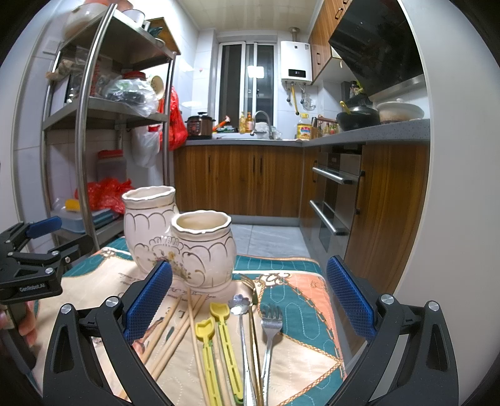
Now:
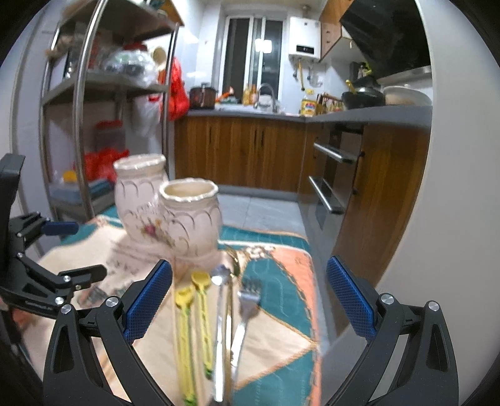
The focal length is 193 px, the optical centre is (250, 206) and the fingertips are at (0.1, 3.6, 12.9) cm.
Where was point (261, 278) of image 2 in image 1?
[279, 304]
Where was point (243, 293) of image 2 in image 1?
[265, 321]
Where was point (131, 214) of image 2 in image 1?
[142, 246]
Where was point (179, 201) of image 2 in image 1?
[194, 233]
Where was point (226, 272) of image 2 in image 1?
[244, 302]
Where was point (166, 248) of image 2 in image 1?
[180, 280]
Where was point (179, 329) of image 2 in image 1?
[203, 362]
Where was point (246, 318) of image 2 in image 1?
[270, 344]
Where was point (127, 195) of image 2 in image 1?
[138, 227]
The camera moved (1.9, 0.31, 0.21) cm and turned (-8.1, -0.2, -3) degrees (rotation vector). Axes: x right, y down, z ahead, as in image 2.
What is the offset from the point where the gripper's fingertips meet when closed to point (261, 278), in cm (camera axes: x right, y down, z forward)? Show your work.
Same point in image 1: (279, 304)
Lens distortion: too large to triangulate
Depth by eye: about 24.1 cm
Right of the camera: about 1.3 cm
Down from the camera: about 9.4 cm
From the fingertips = (right, down, depth) - fingertips = (1.3, 9.4, 24.1) - (0.1, 3.6, 12.9) = (1.2, 5.8, 11.2) cm
Is that point where the fingertips would close? no
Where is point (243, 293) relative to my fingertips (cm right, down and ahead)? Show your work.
Same point in image 1: (265, 321)
Lens distortion: too large to triangulate
Depth by eye: about 19.6 cm
Right of the camera: about -0.8 cm
Down from the camera: about 9.5 cm
From the fingertips = (right, down, depth) - fingertips = (-0.8, 9.5, 19.6) - (0.1, 3.6, 12.9) = (-0.9, 5.9, 6.7) cm
Is that point where the fingertips would close? no
